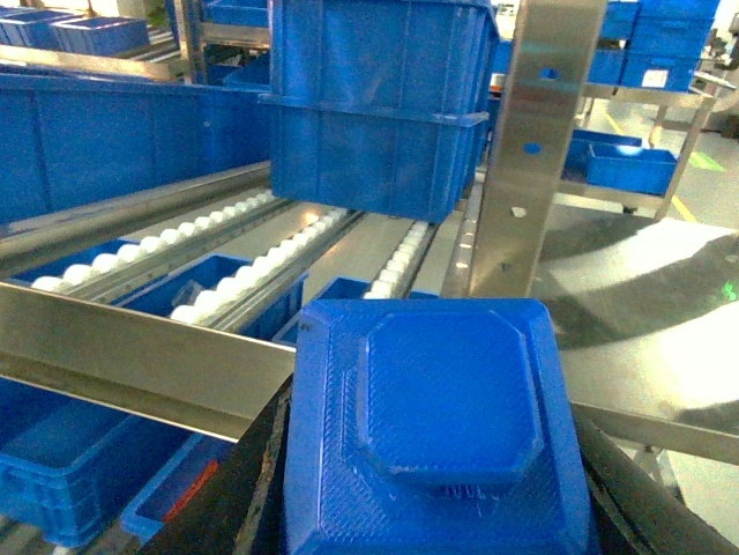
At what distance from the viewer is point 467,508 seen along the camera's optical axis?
0.204ft

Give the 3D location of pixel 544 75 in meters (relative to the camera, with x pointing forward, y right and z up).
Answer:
(0.315, 0.111, 0.145)

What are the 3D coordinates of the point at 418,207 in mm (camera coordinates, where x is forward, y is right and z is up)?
(759, 61, 133)

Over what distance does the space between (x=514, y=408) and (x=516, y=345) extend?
1.0 centimetres

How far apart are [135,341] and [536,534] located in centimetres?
35.9

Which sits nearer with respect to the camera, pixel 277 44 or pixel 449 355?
pixel 449 355

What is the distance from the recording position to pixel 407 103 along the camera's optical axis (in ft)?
2.304

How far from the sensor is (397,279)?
1.753 feet

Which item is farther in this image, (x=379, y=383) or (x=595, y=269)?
(x=595, y=269)

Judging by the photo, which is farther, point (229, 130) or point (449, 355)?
point (229, 130)

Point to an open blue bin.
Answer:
[64, 464]

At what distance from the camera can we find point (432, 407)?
65 millimetres

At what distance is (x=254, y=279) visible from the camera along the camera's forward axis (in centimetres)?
49.7

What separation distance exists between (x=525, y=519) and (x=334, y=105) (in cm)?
74.3

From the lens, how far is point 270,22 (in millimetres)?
725

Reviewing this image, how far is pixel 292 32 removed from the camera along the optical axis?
712 millimetres

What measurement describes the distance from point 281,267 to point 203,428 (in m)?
0.224

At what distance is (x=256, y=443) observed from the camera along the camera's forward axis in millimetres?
74
